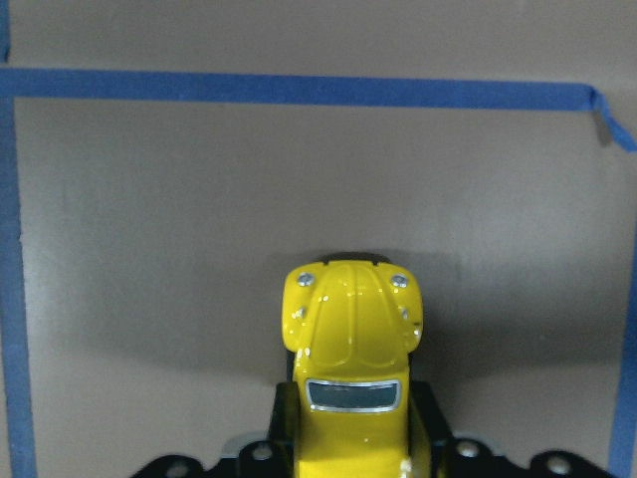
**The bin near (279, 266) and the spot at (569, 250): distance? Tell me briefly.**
I can't spot any bin.

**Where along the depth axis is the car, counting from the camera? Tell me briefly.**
0.145m or so.

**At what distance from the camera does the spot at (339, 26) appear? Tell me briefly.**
About 0.167m.

